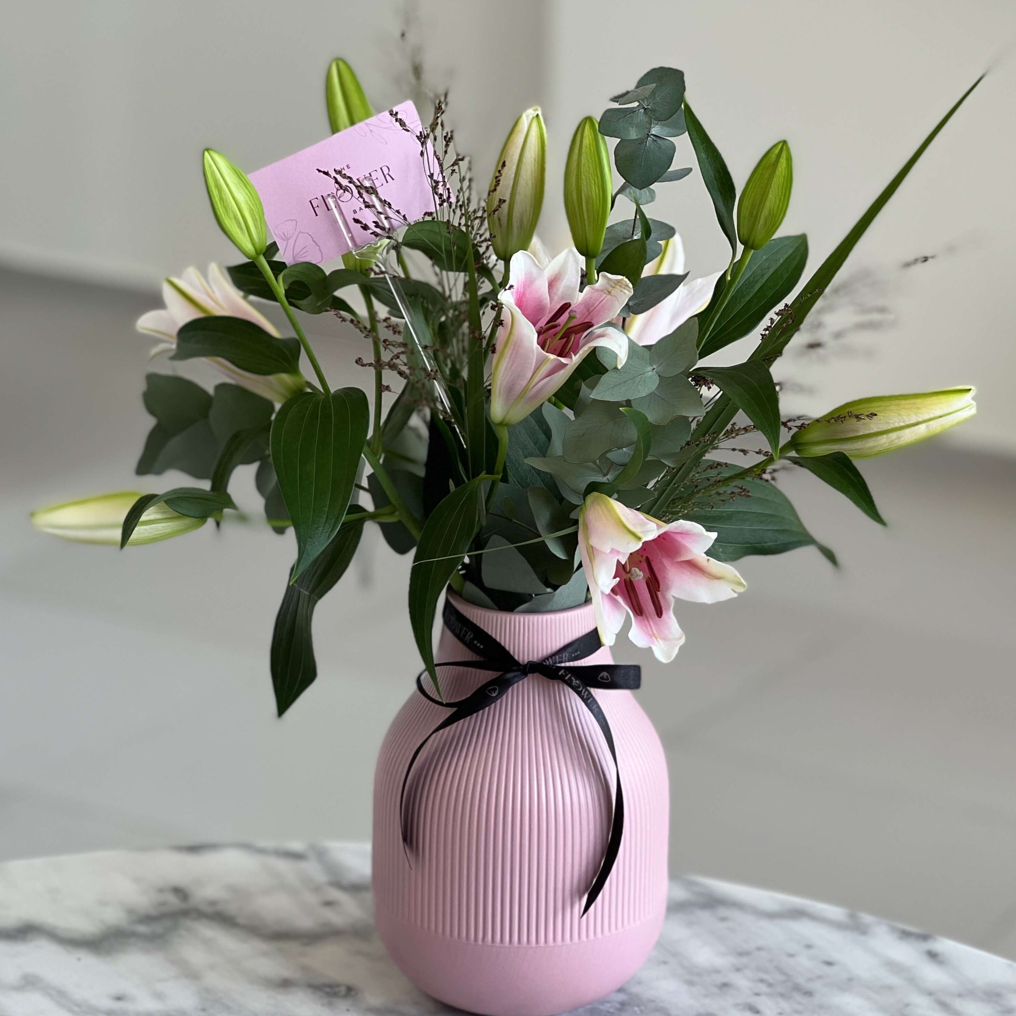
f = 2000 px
* **distance camera to the green leaf located at <844, 249>:** 111 cm
* **the green foliage located at <442, 560> observed depth:** 113 cm
* **Euclidean distance the green lily bud located at <883, 423> to the pink gift card located at <356, 161>:** 34 cm
* **the green lily bud located at <883, 423> camera distance:** 115 cm
* **distance from the green leaf located at <844, 249> to the black satin ribbon located at <514, 676>:** 33 cm
* **distance camera to the black satin ribbon:** 122 cm
* **camera range to the pink gift card:** 115 cm
* **point <766, 511> range from camera:** 126 cm
